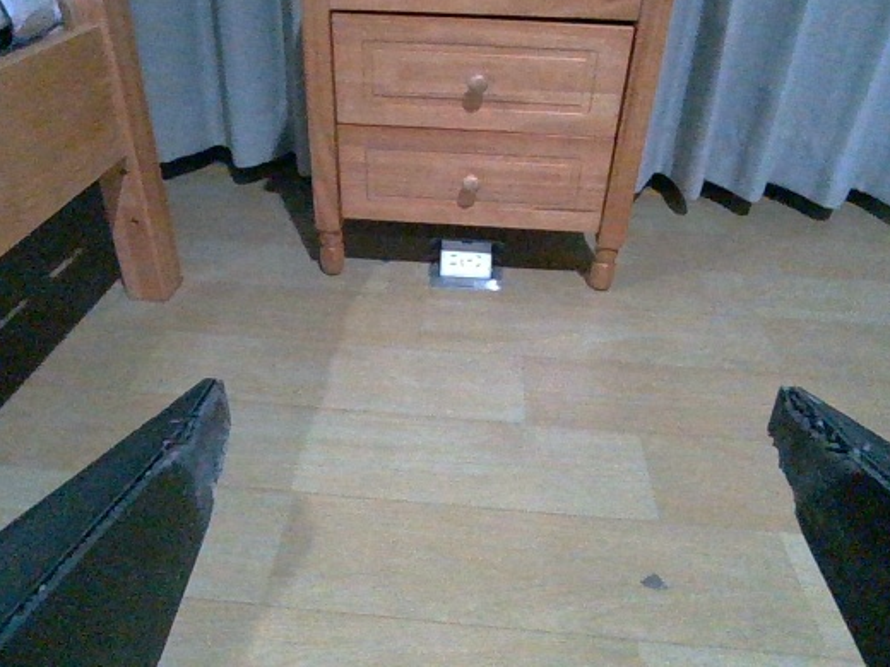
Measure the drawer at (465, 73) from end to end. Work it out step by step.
Real size ≈ 36.8 cm
Endpoints: (335, 66), (624, 82)
Size in pixels = √((624 − 335)² + (82 − 66)²) = 289 px
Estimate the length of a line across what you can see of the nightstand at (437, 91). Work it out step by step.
Real size ≈ 44.3 cm
Endpoints: (306, 83), (651, 104)
Size in pixels = √((651 − 306)² + (104 − 83)²) = 346 px
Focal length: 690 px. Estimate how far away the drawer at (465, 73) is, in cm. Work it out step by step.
Depth = focal length × real size ÷ size in pixels = 690 × 36.8 ÷ 289 = 87.9 cm
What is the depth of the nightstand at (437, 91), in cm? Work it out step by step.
Depth = focal length × real size ÷ size in pixels = 690 × 44.3 ÷ 346 = 88.3 cm
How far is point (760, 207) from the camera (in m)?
1.326
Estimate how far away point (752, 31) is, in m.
1.084
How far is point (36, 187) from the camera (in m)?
0.694
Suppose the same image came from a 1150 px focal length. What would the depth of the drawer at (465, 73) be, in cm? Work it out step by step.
Depth = focal length × real size ÷ size in pixels = 1150 × 36.8 ÷ 289 = 146.4 cm
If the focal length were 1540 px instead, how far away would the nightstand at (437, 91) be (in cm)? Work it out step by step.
Depth = focal length × real size ÷ size in pixels = 1540 × 44.3 ÷ 346 = 197.2 cm
